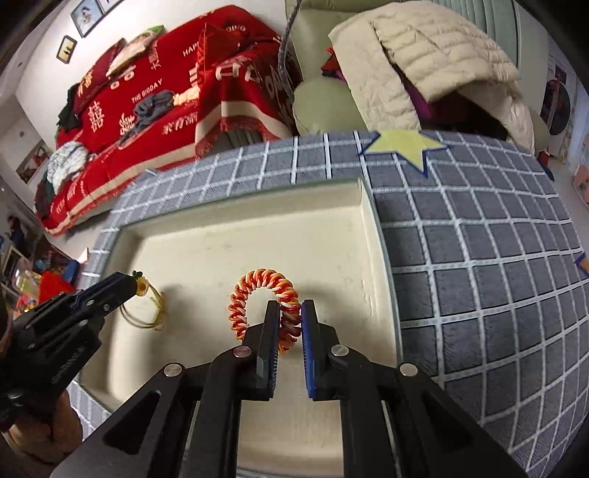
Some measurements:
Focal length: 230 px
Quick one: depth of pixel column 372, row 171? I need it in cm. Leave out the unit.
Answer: 22.1
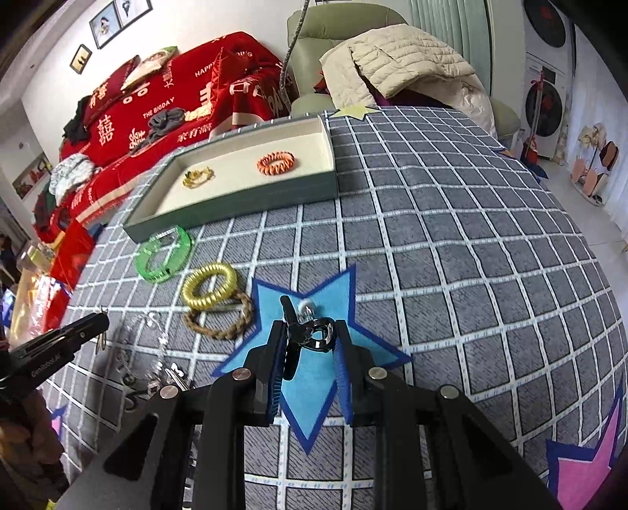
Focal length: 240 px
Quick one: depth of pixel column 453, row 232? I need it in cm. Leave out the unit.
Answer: 19.4
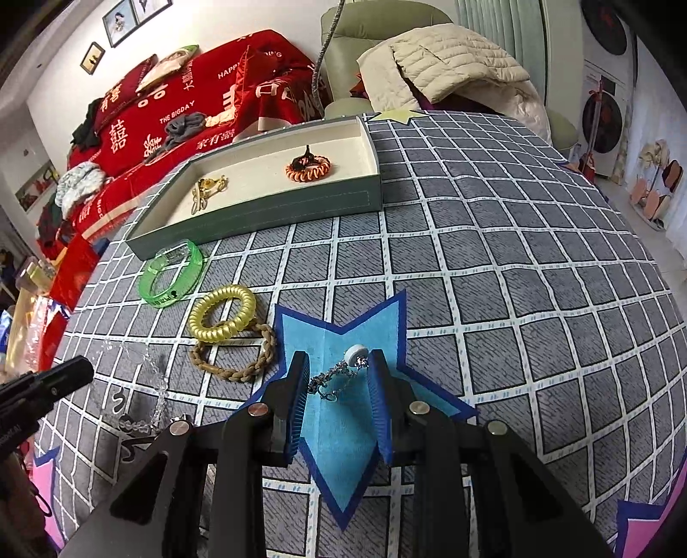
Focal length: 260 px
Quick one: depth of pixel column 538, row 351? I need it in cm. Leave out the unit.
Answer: 12.2
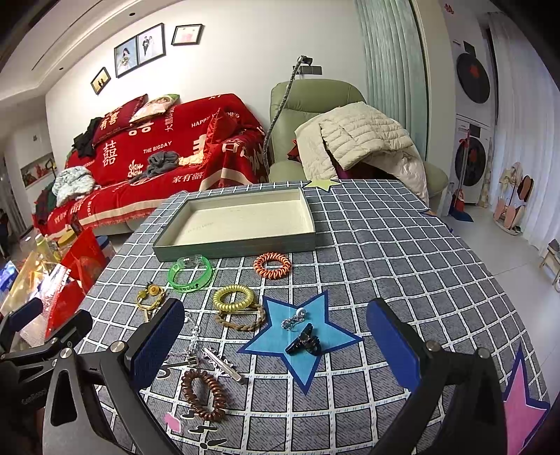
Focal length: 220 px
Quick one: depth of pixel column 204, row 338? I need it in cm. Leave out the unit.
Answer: 23.3
